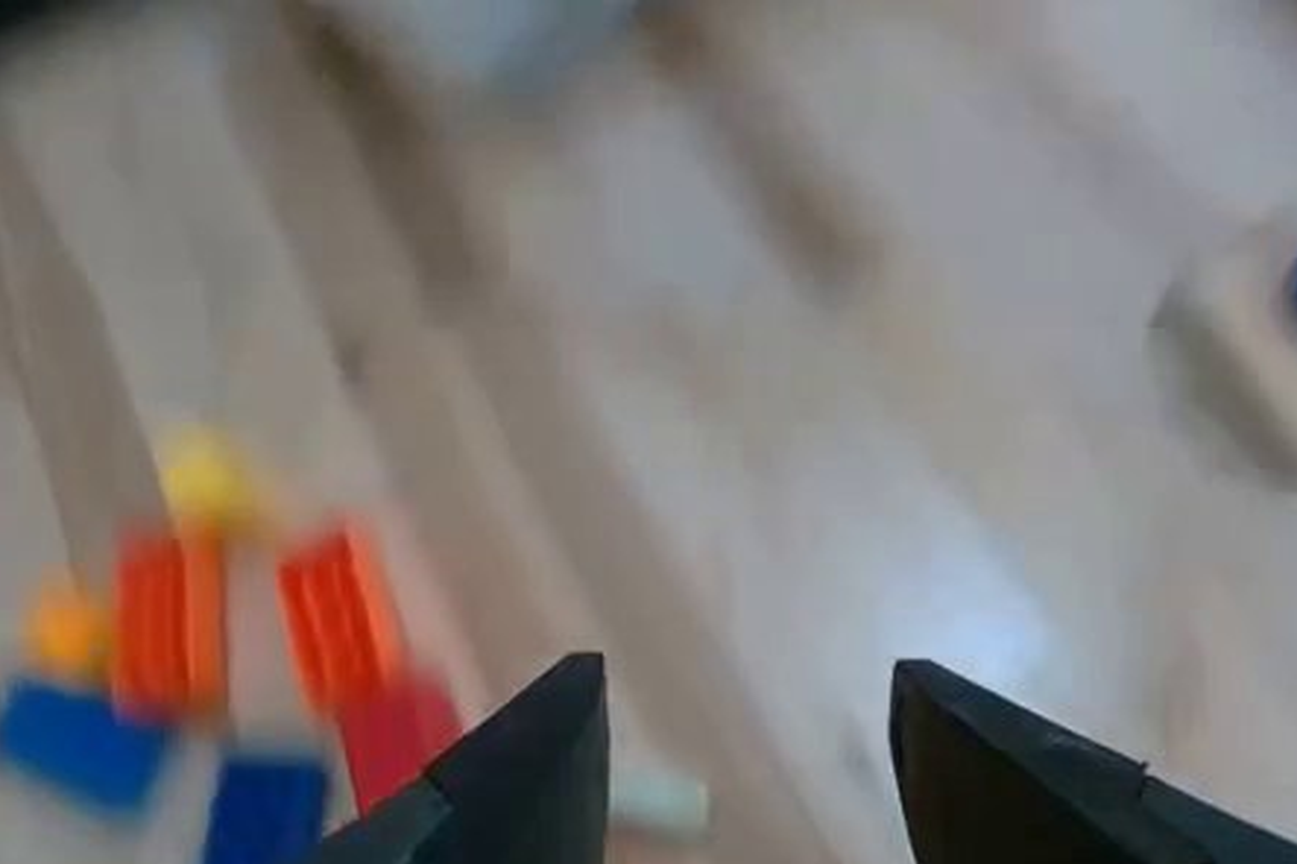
Could you tell me the width of the blue brick at <86, 751>? Use centimetres.
3.3
